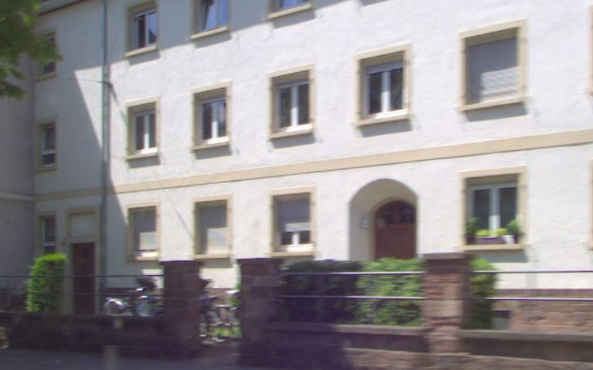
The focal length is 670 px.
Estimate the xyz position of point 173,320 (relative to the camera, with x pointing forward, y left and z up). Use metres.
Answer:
(11.11, 2.05, -2.18)

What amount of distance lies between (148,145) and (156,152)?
711mm

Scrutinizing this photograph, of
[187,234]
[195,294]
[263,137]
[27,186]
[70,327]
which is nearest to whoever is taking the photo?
[195,294]

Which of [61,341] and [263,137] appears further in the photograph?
[263,137]

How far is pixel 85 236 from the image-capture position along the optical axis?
21.8 meters

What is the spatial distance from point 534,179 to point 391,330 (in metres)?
6.63

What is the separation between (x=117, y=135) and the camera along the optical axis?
2145 cm

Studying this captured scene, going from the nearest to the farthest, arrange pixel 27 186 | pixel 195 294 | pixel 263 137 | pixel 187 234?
pixel 195 294
pixel 263 137
pixel 187 234
pixel 27 186

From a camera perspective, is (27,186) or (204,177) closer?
(204,177)

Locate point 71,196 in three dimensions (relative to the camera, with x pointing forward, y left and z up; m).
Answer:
(22.44, 7.34, -0.42)

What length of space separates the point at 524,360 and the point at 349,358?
2397 millimetres

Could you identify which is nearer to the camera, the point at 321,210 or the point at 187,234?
the point at 321,210

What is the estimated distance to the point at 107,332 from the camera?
1196 centimetres

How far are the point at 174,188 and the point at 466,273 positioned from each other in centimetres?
1271

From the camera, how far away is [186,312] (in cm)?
1106

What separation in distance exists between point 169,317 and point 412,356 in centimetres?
448

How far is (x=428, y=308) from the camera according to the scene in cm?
860

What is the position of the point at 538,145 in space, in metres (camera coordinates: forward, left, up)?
(13.93, -5.01, 0.78)

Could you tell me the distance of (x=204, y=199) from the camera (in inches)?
754

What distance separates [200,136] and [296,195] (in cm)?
380

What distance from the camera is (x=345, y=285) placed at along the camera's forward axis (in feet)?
32.6

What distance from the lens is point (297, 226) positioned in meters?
17.4

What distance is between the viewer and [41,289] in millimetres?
13564
